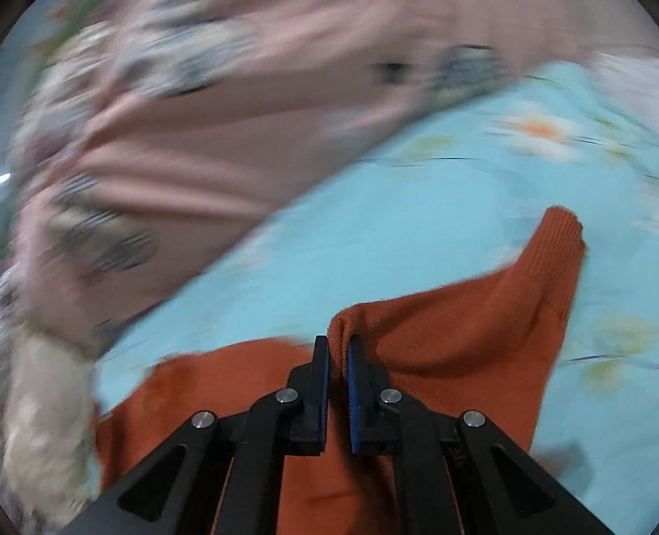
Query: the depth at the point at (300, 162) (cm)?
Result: Around 32.6 cm.
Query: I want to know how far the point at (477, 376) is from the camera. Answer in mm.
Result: Around 113 mm.
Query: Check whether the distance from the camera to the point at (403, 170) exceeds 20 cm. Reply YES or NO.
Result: YES.
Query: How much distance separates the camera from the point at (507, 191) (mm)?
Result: Around 202 mm.
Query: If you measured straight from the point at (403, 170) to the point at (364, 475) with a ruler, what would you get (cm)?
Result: Around 28.8 cm.
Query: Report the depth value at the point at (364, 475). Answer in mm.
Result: Around 115 mm.
